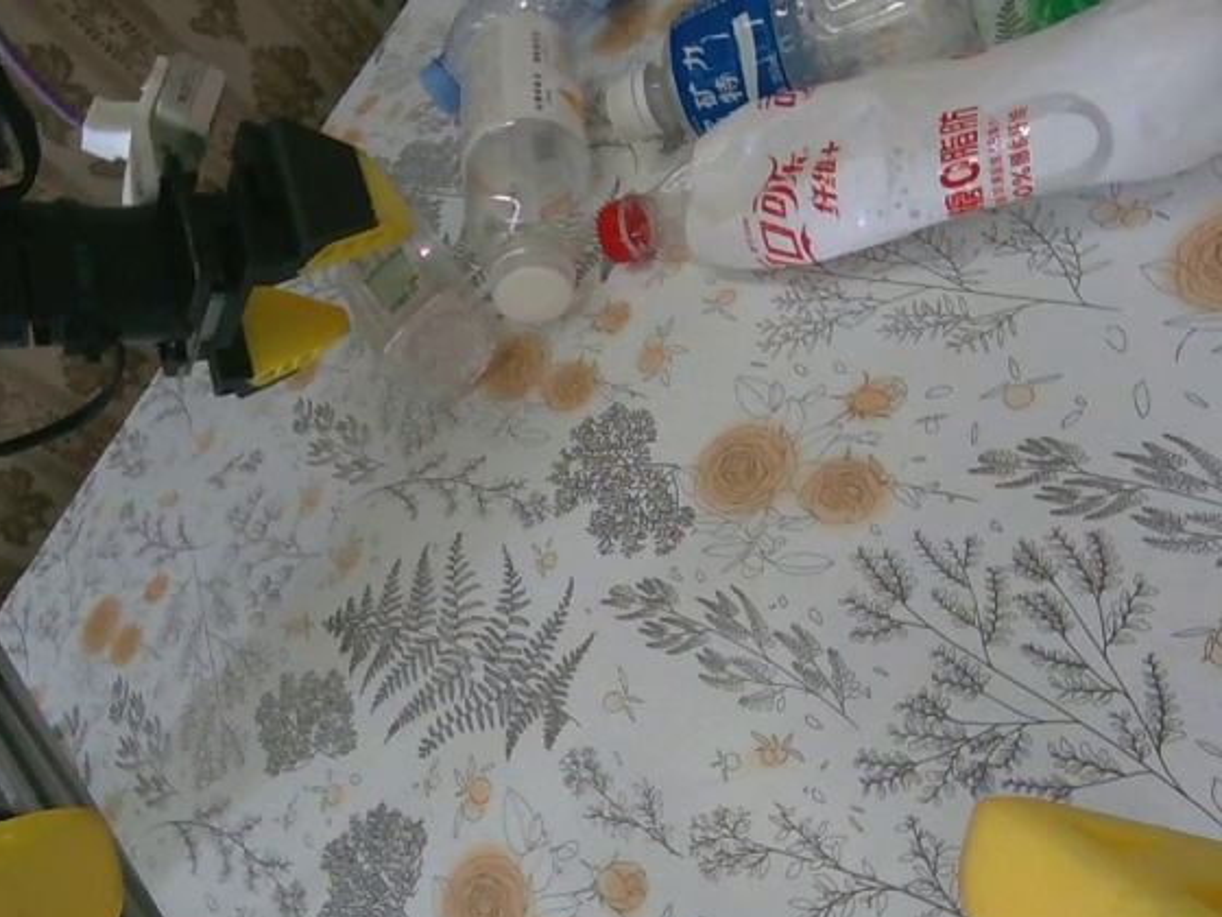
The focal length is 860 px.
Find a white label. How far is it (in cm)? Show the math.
Pixel: (520, 77)
Edges: (463, 85), (573, 70)
Span in the image = sqrt((573 - 463)^2 + (85 - 70)^2) = 111 px
Actual span: about 5.8 cm
Depth = focal length * actual span / span in the image = 860 * 5.8 / 111 = 44.9 cm
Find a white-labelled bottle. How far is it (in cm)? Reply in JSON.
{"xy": [852, 164], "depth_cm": 31.5}
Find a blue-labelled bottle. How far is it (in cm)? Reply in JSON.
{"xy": [734, 53], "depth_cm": 36.1}
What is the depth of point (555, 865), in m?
0.310
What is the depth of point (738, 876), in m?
0.274
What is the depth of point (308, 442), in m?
0.508
